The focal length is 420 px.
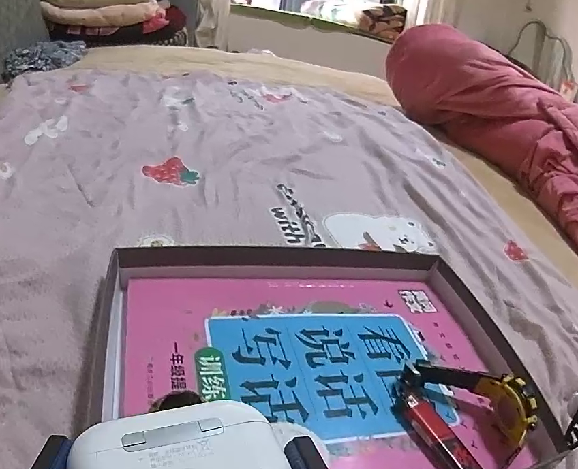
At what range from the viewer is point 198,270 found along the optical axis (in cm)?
33.5

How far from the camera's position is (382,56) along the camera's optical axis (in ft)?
9.708

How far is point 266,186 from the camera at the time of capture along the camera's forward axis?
1.743 feet

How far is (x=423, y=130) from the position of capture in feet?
3.055

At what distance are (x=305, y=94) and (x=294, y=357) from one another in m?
0.836

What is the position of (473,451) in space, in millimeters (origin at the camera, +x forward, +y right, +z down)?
(240, 134, 134)

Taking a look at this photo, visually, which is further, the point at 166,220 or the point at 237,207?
the point at 237,207

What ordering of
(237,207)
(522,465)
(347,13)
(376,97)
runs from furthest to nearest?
(347,13) → (376,97) → (237,207) → (522,465)

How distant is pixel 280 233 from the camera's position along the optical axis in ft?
1.443

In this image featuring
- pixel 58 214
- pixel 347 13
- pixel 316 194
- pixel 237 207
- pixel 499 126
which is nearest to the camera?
pixel 58 214

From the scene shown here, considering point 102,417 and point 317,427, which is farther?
point 317,427

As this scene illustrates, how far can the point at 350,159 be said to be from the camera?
0.667 m

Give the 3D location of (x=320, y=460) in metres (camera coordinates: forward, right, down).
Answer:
(0.098, 0.010, 0.057)

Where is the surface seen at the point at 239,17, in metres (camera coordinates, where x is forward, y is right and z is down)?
(2.603, -0.236, -1.499)

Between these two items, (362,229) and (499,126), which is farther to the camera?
(499,126)

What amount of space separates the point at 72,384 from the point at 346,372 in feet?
0.601

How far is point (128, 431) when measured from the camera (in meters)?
0.093

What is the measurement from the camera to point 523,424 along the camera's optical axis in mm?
230

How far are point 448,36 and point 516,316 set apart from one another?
33.16 inches

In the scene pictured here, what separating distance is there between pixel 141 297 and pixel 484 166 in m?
0.926

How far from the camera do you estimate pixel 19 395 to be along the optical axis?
202mm

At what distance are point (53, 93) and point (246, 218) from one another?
1.820ft

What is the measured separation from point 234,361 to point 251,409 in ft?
0.542
